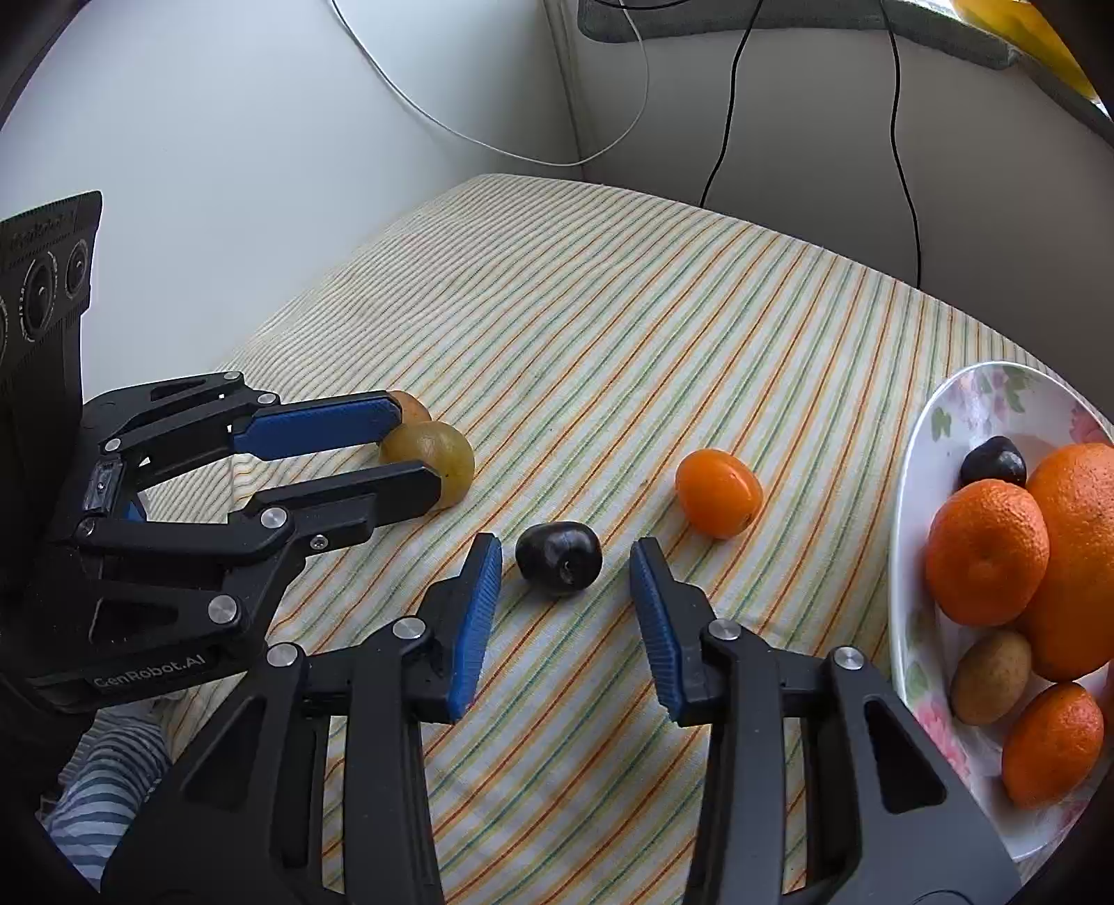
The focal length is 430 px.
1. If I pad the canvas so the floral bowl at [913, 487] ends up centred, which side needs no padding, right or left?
left
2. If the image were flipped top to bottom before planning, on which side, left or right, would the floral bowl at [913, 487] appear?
right
